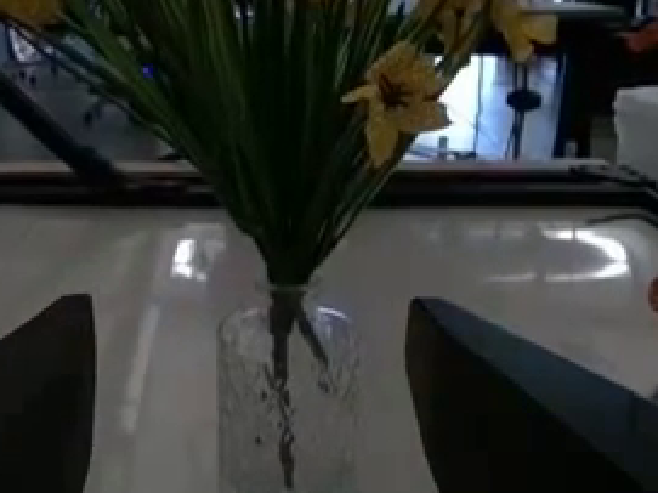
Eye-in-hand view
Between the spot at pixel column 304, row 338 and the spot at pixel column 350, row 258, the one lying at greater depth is the spot at pixel column 350, row 258.
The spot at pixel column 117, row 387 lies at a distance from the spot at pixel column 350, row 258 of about 251 mm.
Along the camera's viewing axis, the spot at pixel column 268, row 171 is 303 mm out.
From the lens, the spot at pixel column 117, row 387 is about 446 mm away.
